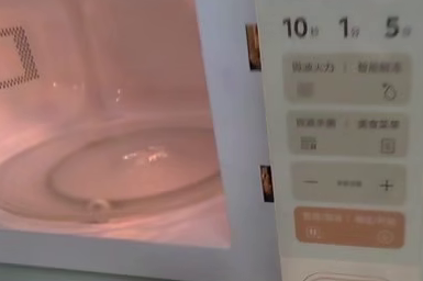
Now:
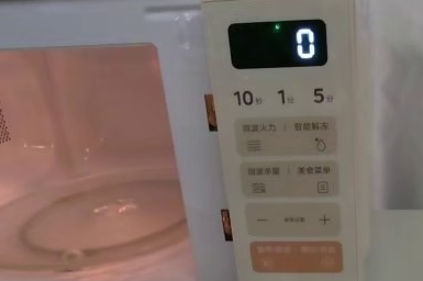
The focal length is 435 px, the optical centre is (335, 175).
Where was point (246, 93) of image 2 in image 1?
[299, 21]
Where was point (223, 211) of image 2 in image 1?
[263, 167]
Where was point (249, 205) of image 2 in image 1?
[296, 163]
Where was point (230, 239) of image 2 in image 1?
[270, 201]
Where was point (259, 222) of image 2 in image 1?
[307, 183]
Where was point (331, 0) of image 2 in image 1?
out of view
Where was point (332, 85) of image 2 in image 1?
[411, 13]
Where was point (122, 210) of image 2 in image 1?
[152, 158]
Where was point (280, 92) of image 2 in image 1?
[343, 21]
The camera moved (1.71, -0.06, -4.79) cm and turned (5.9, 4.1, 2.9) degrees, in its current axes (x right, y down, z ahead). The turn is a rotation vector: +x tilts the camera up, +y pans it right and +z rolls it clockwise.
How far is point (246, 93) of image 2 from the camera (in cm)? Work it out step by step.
In image 1: (299, 21)
Lens distortion: small
Corrected for the turn = (299, 21) rotated by (-5.9, -4.1, -2.9) degrees = (262, 71)
Disparity in y = 71 - 93 = -22 px
Pixels from centre = 71 - 175 = -104 px
Depth = (focal length * move down - pixels from centre * move ahead) / disparity = (435 * (-0.06) - (-104) * (-4.79)) / (-22) = (-26.1 - 498.16) / (-22) = -524.26 / (-22) = 23.8 cm
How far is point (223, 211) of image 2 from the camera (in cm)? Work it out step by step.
In image 1: (263, 167)
Lens distortion: small
Corrected for the turn = (263, 167) rotated by (-5.9, -4.1, -2.9) degrees = (231, 217)
Disparity in x = 231 - 223 = 8 px, too small to triangulate
Depth: about 27.0 cm
